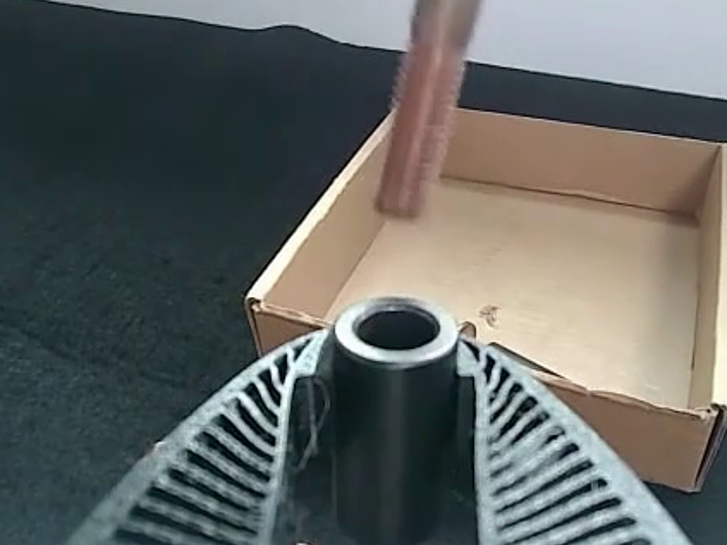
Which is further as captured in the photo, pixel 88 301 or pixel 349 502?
pixel 88 301

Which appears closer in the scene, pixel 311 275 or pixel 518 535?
pixel 518 535

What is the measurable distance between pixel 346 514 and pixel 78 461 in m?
0.177

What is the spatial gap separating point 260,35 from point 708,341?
39.5cm

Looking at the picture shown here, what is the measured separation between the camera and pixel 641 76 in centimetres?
45.0

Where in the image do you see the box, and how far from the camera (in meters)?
[592, 255], 0.338 meters

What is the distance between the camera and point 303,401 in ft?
0.383

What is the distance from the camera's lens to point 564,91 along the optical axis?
18.06 inches

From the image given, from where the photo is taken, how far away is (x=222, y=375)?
30.2cm

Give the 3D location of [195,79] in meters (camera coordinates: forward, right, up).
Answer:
(0.499, -0.107, 0.123)

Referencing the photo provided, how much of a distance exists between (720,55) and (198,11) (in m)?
0.350

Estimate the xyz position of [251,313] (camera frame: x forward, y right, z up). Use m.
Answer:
(0.270, -0.038, -0.014)

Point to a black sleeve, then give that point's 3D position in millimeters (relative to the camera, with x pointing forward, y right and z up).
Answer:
(389, 432), at (119, 4, -24)

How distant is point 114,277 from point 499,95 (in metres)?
0.244

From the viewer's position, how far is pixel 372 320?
0.414 feet

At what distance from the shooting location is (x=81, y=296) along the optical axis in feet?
1.130

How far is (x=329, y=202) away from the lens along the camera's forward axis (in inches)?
12.23

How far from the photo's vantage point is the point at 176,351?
0.315 metres

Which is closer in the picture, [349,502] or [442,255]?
[349,502]
